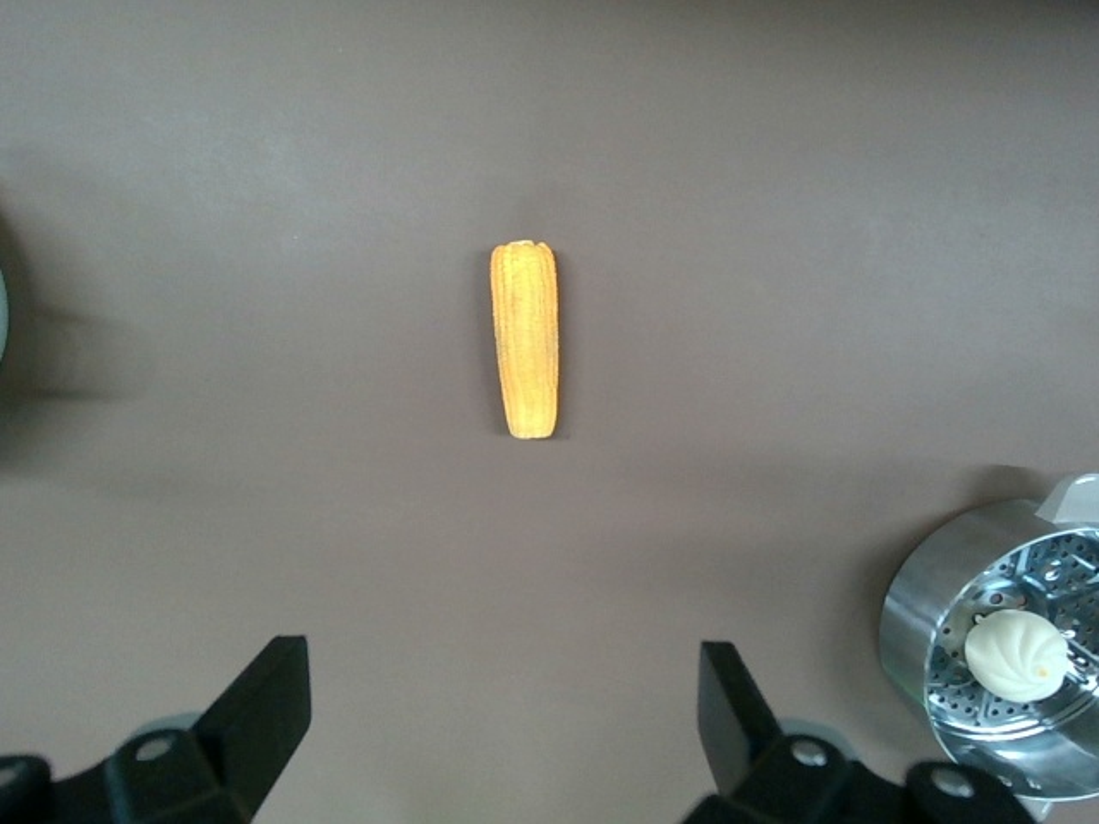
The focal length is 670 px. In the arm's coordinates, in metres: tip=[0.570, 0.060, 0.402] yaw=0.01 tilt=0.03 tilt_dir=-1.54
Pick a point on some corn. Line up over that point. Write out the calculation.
Corn: pixel (524, 273)
Where the gripper would land: (535, 421)
Offset right in the image ≈ -0.006 m
Offset up in the image ≈ 0.114 m
Image right, in the arm's axes = (cos(yaw), sin(yaw)) = (cos(0.01), sin(0.01)) = (1.000, 0.010)
Image up, in the arm's axes = (-sin(yaw), cos(yaw)) = (-0.010, 1.000)
Move = offset right * image right + offset up * image up = -0.006 * (1.000, 0.010) + 0.114 * (-0.010, 1.000) = (-0.007, 0.114) m
Target = tip + move = (0.570, 0.060) + (-0.007, 0.114) = (0.563, 0.174) m
Length of the move = sqrt((-0.007)^2 + 0.114^2) = 0.114 m
Lined up to begin with (within 0.02 m)? 0.114 >= 0.02, so no
